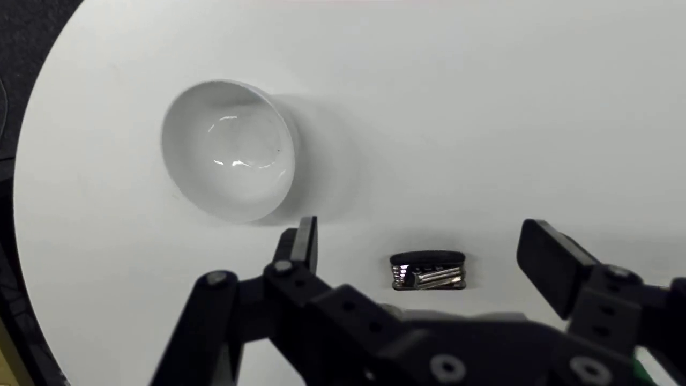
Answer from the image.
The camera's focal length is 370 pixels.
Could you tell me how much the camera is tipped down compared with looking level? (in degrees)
67
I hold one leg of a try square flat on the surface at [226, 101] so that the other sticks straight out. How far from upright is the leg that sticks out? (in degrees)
62
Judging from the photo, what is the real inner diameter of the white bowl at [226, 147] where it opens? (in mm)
135
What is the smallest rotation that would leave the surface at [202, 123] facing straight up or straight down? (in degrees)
63
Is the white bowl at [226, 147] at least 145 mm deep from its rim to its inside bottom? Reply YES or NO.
NO.
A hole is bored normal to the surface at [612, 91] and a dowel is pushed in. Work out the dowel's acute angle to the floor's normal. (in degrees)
0
